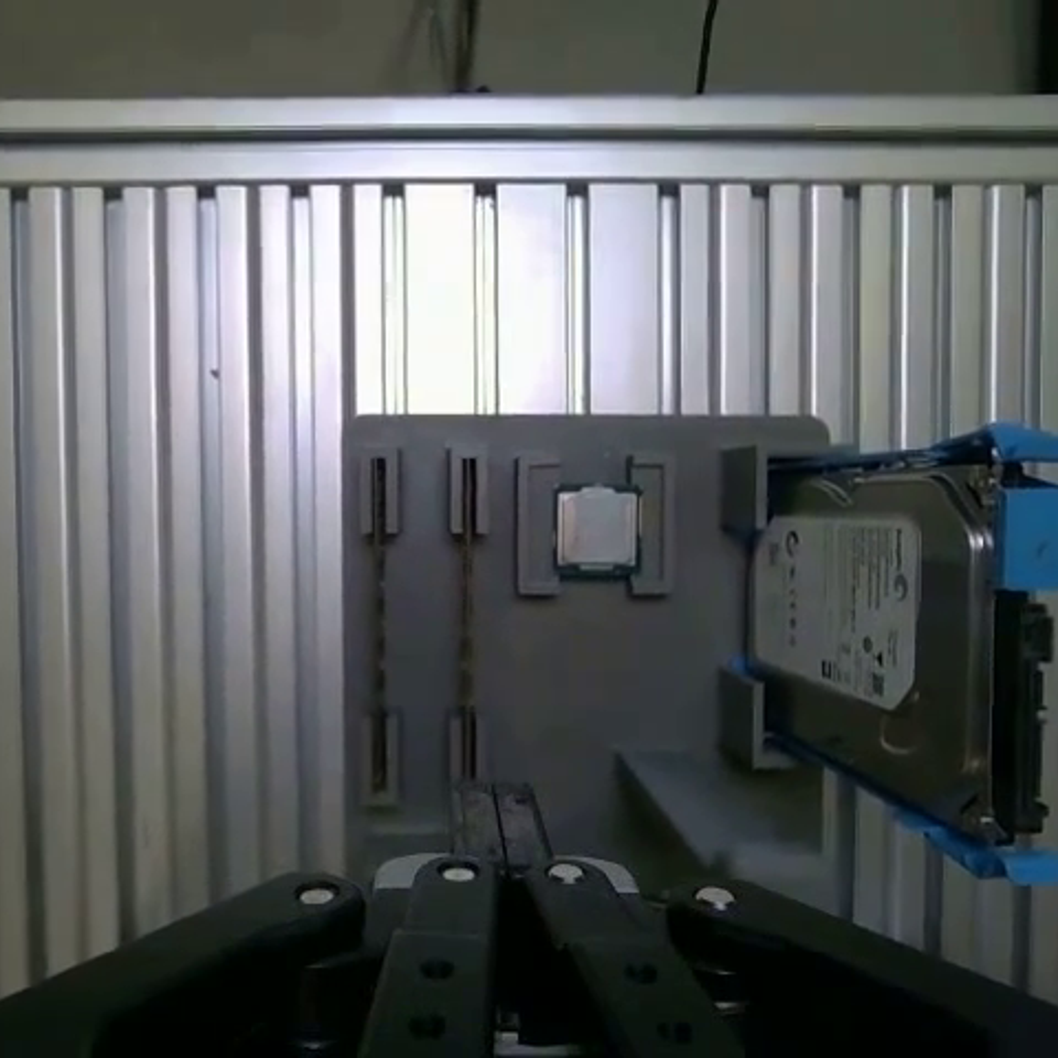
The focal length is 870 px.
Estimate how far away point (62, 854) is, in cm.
37.7
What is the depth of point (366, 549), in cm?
36.6
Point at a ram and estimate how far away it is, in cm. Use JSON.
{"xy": [470, 635], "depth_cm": 36.7}
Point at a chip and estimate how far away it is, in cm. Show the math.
Pixel: (598, 532)
Edge pixels: (595, 569), (598, 485)
Span in pixels = √((598 - 595)² + (569 - 485)²) = 84 px
Actual span ≈ 3.4 cm
Depth = focal length × actual span / span in pixels = 870 × 3.4 / 84 = 35.2 cm
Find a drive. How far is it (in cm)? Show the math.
Pixel: (880, 640)
Edge pixels: (889, 799), (919, 454)
Span in pixels = √((919 - 889)² + (799 - 454)²) = 346 px
Actual span ≈ 10.5 cm
Depth = focal length × actual span / span in pixels = 870 × 10.5 / 346 = 26.4 cm
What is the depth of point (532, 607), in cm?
36.8
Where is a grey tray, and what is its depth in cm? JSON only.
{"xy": [571, 706], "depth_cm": 37.0}
